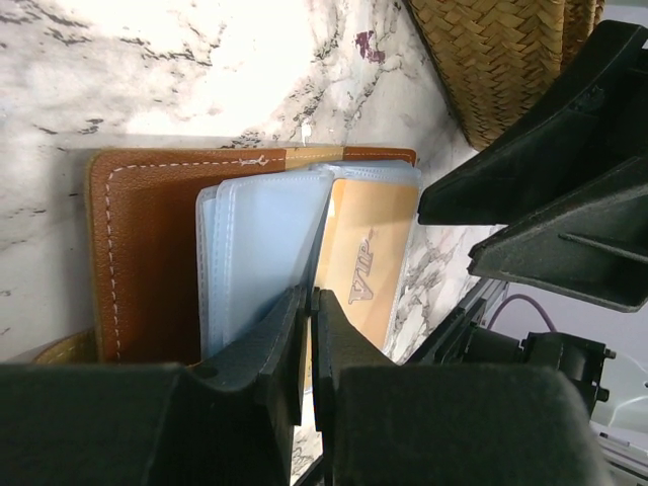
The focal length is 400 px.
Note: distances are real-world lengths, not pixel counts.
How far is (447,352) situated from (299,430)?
0.874 feet

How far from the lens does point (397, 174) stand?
167mm

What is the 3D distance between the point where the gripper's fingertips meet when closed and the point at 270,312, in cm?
3.5

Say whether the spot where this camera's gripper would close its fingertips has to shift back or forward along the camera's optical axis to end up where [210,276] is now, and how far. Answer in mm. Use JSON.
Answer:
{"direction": "back", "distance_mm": 48}

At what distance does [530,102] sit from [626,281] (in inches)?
4.34

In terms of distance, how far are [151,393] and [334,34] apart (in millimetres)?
134

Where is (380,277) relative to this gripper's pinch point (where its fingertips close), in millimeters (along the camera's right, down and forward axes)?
(31, -5, 30)

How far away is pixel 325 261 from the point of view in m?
0.147

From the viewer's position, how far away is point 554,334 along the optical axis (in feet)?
1.407

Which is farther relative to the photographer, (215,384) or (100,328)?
(100,328)

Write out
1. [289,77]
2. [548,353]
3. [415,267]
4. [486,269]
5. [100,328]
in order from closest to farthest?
[100,328] < [289,77] < [486,269] < [415,267] < [548,353]

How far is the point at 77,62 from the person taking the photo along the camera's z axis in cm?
7.4

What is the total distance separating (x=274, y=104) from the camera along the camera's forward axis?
0.396 feet

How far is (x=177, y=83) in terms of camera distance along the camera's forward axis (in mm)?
92

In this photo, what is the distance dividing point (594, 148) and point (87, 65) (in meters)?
0.208

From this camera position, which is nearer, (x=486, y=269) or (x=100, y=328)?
(x=100, y=328)

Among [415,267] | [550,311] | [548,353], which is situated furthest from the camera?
[550,311]

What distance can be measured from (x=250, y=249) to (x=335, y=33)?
8.2cm

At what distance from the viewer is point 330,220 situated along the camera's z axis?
0.142 meters

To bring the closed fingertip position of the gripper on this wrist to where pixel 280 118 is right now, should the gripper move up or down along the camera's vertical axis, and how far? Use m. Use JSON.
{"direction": "up", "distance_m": 0.059}

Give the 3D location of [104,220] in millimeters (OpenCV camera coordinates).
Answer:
(-45, -6, 79)

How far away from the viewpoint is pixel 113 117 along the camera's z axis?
0.082 m

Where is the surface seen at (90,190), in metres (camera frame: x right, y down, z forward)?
(-0.046, -0.011, 0.076)

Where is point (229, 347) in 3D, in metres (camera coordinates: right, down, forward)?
(-0.022, 0.022, 0.089)

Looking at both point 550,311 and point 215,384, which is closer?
point 215,384

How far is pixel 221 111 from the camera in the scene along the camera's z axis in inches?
4.12

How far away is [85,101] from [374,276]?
12.7cm
